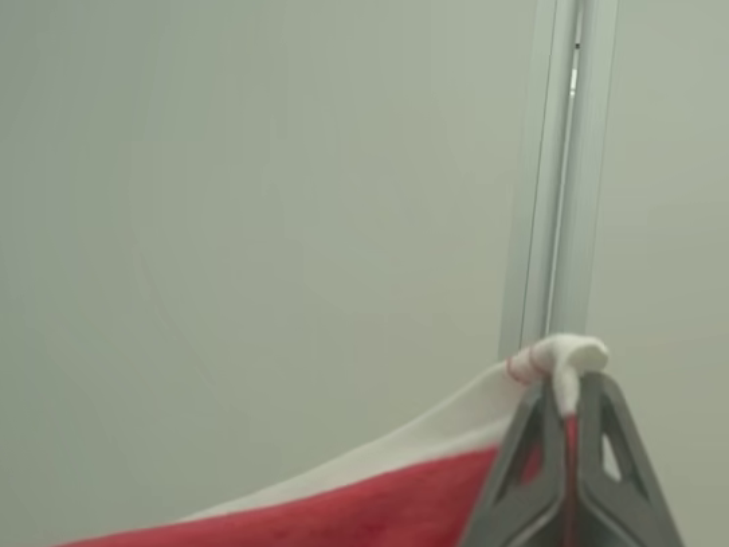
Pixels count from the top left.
camera-to-spot at pixel (98, 477) distance: 0.743 metres.
distance from camera to the spot at pixel (149, 350): 0.736 metres.
the spot at pixel (43, 352) distance to camera: 0.811 metres.
estimated depth of the spot at pixel (434, 305): 0.579 metres.
